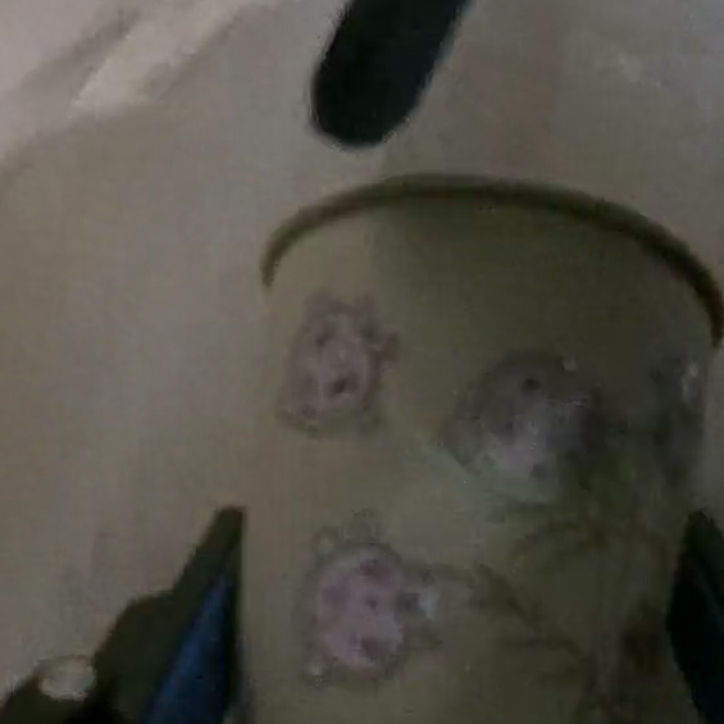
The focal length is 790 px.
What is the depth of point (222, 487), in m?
0.146
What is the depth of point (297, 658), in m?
0.086
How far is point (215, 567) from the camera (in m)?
0.099
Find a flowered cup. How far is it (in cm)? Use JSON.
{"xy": [474, 463], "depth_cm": 8.7}
